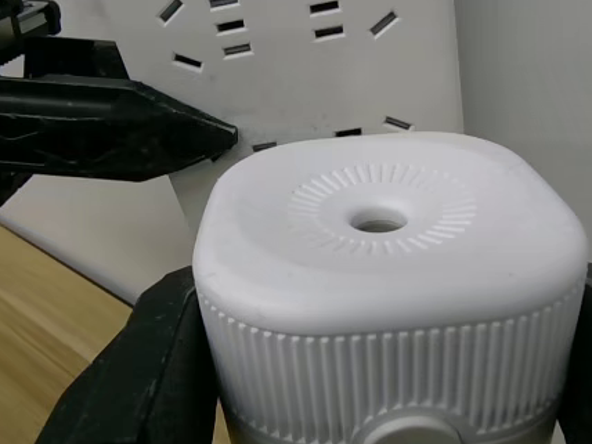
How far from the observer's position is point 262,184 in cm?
9.6

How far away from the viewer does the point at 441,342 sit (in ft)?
0.208

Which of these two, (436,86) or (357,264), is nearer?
(357,264)

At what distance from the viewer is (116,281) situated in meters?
0.462

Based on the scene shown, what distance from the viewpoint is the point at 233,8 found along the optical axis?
0.124m

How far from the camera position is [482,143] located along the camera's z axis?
0.341 ft

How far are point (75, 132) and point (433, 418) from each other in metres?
0.115

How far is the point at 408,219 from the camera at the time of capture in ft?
0.269

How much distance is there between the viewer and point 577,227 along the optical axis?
73 millimetres

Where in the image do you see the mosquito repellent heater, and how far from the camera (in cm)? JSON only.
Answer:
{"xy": [387, 325], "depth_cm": 6.2}

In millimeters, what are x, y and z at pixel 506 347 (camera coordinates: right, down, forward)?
(26, 15, 64)

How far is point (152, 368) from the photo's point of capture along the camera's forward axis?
2.64 inches

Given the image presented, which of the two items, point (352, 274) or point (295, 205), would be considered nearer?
point (352, 274)

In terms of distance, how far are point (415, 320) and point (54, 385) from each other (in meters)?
0.401

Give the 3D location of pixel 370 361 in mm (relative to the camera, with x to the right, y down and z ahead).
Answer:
(9, 17, 64)

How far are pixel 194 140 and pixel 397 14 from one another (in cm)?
6.0

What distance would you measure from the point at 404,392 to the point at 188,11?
9.9 cm

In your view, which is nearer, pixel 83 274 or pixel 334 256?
pixel 334 256
